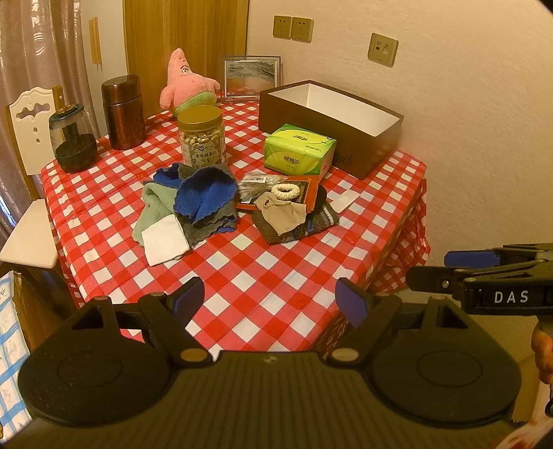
| depth order the brown canister at column 123, row 112 vs the nut jar at column 202, row 137 - farther | the brown canister |
| distance the green tissue box at column 298, row 150 to the beige sock at column 282, row 210 | 0.15 m |
| viewer distance to the beige sock at column 282, row 210 | 0.43 m |
